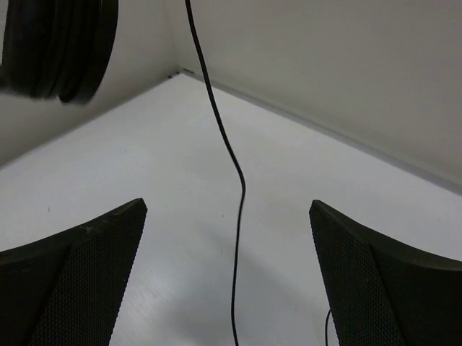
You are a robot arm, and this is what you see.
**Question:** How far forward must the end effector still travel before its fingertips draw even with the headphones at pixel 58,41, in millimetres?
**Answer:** The headphones at pixel 58,41: 34 mm.

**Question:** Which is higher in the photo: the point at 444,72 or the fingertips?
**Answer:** In the photo, the point at 444,72 appears higher than the fingertips.

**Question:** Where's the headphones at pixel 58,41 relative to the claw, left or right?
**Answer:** The headphones at pixel 58,41? left.

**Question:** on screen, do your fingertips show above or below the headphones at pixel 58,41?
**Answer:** The fingertips appear below the headphones at pixel 58,41 in the photo.

